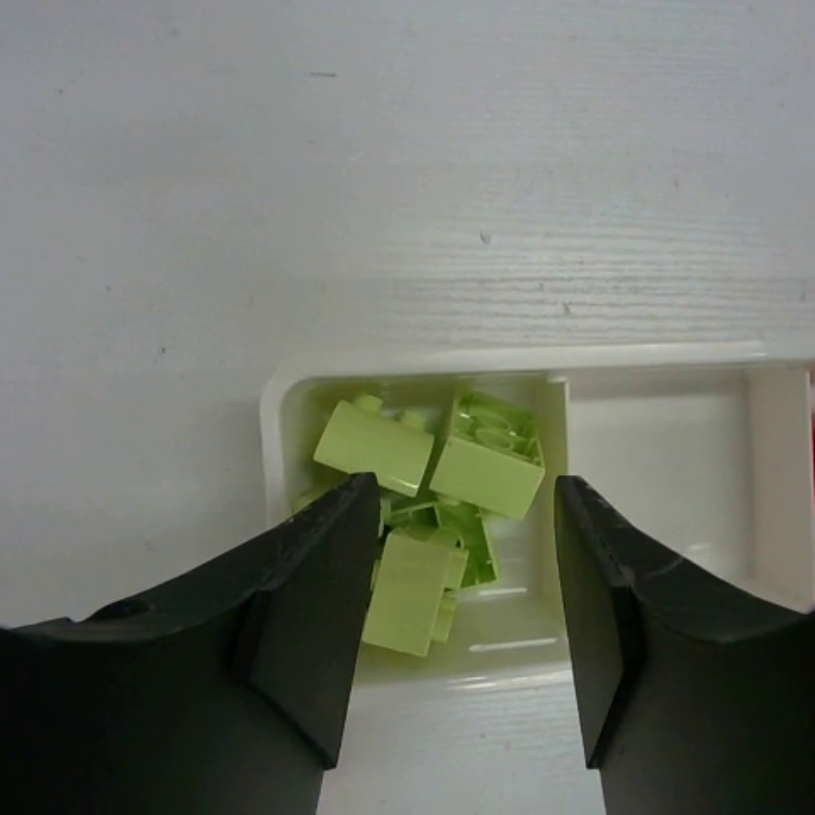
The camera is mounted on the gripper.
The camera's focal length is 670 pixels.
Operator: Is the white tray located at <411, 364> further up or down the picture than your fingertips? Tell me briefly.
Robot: The white tray located at <411, 364> is further up in the picture.
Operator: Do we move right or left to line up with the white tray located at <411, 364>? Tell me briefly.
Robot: Left, judging by the image.
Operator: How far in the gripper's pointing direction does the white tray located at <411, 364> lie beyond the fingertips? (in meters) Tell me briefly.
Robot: 0.046 m in the pointing direction.
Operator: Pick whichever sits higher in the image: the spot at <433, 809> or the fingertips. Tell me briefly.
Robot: The fingertips are higher in the image.
